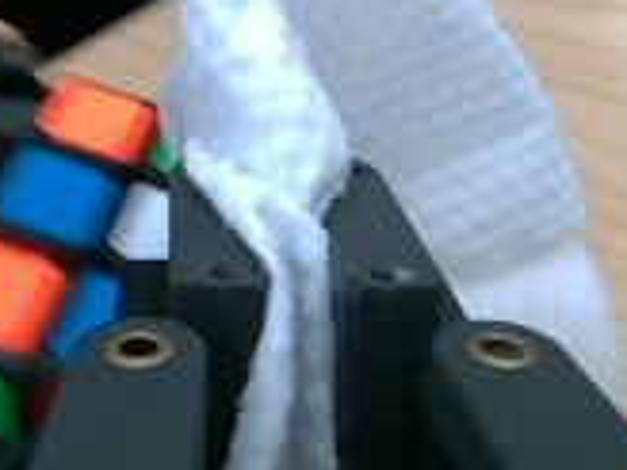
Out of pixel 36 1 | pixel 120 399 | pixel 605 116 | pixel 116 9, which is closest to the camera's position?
pixel 120 399

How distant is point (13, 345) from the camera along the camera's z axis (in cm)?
10.2

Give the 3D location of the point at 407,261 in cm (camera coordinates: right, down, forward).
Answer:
(0.8, 0.2, 8.0)

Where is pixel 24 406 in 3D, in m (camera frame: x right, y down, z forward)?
(-0.037, 0.022, 0.104)

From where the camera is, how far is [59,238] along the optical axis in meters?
0.114

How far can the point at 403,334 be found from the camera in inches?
3.04

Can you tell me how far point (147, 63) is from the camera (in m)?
0.483

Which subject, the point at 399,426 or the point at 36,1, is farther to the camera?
the point at 36,1

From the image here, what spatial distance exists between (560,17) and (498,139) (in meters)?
0.338

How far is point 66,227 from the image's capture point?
11.5 cm

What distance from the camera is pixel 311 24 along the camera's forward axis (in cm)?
9.8

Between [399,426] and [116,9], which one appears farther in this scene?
[116,9]

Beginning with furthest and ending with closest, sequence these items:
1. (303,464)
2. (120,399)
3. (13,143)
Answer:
(13,143)
(303,464)
(120,399)

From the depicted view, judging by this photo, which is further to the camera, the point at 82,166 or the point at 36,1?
the point at 36,1

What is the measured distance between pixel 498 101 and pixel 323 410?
5.8 cm

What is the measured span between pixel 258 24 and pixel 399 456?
4.5cm

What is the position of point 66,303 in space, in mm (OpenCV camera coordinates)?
(-33, 9, 109)

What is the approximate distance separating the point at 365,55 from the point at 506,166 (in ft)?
0.098

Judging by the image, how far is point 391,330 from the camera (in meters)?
0.077

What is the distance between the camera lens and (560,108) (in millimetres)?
372

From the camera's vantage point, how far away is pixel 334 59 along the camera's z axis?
102mm

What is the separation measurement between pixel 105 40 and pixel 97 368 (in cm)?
49.3

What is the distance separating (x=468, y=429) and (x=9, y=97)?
12.7cm
